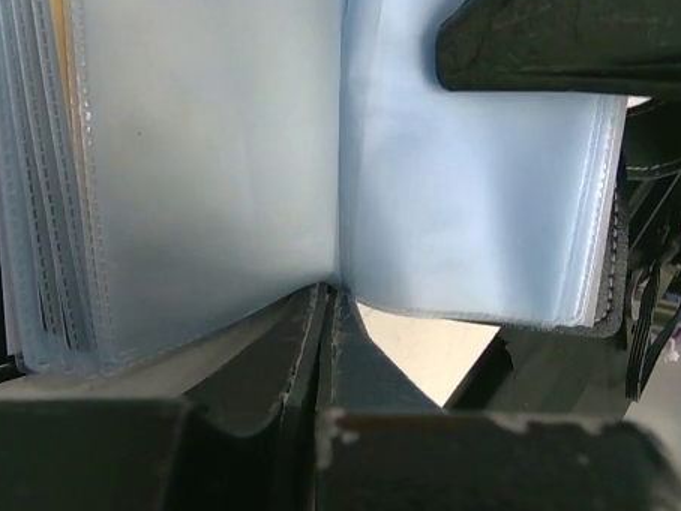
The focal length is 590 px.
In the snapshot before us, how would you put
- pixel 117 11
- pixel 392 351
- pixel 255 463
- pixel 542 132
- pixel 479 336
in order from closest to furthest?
pixel 255 463
pixel 117 11
pixel 542 132
pixel 392 351
pixel 479 336

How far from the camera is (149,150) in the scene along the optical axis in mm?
101

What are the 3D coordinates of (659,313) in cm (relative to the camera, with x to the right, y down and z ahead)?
(20.7, 3.8, 38.0)

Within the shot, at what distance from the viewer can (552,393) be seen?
0.28 meters

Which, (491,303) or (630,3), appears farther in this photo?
(491,303)

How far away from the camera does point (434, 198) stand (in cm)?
12.5

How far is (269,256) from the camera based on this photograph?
0.415 feet

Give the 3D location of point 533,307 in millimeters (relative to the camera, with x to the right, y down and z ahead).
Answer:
(41, 11, 127)

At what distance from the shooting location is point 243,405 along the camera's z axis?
0.08 meters

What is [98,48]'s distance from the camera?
90mm

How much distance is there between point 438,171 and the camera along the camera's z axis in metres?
0.12

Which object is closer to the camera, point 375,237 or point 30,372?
point 30,372

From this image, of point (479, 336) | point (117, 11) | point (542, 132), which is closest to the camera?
point (117, 11)

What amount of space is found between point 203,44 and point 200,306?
50mm

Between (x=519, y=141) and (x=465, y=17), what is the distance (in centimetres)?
2.8

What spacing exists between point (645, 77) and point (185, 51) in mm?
83

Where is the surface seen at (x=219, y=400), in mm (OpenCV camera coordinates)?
(-16, 19, 77)

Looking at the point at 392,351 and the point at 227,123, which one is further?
the point at 392,351

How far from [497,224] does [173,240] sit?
0.07 m

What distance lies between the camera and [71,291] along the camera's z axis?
10.1cm

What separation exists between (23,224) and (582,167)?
0.341 ft

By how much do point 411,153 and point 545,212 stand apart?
0.03 metres

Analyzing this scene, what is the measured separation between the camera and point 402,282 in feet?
0.43
